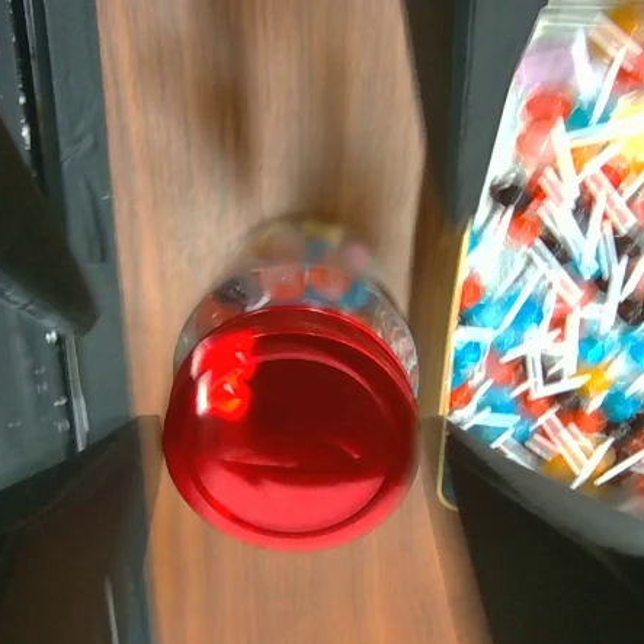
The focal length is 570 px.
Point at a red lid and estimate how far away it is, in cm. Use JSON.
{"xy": [292, 413], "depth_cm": 13.3}
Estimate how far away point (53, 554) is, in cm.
8.7
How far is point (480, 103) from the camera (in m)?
0.091
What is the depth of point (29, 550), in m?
0.080
